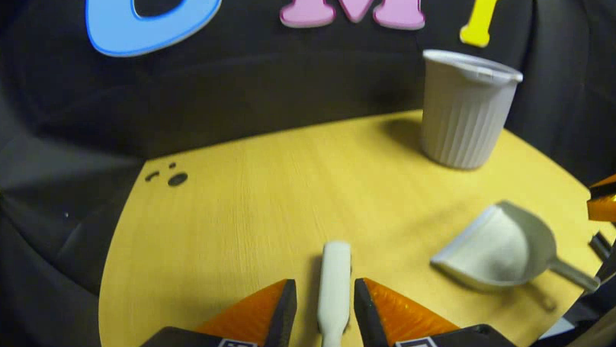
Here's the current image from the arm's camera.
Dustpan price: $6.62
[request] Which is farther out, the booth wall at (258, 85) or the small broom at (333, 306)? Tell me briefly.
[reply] the booth wall
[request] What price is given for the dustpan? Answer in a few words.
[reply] $6.62
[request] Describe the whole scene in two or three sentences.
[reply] A gripper with orange fingers is positioned around a pale, narrow handle-like object over a yellow tabletop. A ribbed bin and a grey dustpan sit on the right, and a few small dark bits lie on the left. Behind the table hangs a black covering with colourful letter-like shapes on it.
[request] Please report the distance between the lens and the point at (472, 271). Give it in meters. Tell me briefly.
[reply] 0.237 metres or so.
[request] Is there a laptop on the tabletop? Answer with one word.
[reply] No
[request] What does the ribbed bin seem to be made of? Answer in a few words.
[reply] Light-coloured plastic
